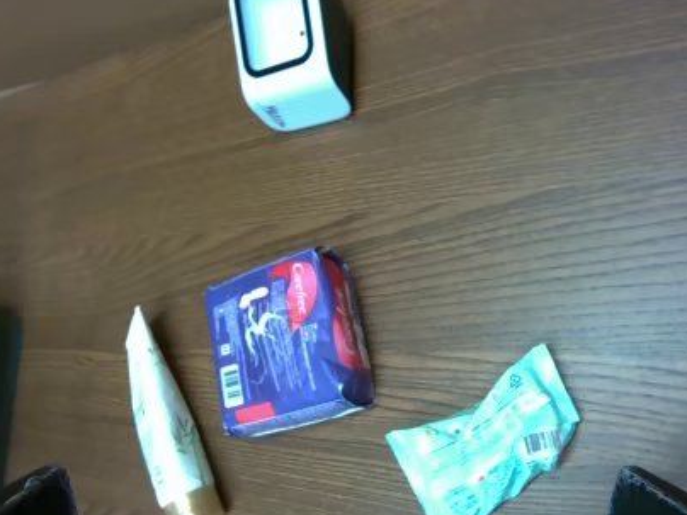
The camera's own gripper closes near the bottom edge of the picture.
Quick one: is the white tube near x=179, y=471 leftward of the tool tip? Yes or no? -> Yes
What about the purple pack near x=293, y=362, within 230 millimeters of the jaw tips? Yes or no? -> No
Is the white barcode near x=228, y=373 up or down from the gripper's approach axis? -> down
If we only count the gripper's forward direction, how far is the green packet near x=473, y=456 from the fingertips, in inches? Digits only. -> 8.8
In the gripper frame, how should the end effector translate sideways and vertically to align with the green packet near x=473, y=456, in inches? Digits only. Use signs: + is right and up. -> (3.5, -7.3)
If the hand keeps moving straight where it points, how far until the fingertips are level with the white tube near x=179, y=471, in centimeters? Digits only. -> 29.7
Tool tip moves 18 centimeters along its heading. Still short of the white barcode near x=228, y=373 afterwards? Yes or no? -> Yes
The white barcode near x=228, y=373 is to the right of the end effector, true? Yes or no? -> No
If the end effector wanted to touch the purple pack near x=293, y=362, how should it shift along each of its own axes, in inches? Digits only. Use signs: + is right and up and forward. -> (-1.4, -5.9, 11.3)
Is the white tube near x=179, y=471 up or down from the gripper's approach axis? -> down
